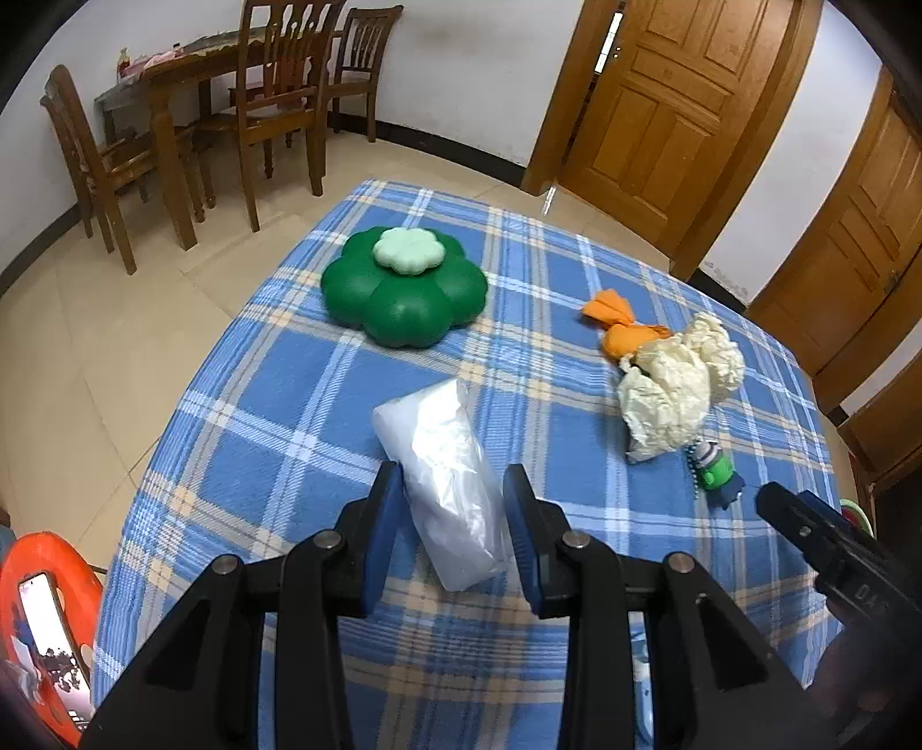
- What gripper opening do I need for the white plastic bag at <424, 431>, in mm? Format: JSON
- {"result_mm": 31}
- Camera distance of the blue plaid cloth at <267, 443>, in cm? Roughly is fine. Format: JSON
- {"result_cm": 14}
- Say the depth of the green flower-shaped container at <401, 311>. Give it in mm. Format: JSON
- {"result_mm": 172}
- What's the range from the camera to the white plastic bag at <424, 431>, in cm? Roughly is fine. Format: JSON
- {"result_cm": 12}
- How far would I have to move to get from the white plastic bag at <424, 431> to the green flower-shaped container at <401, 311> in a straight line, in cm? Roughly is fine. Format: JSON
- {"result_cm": 8}
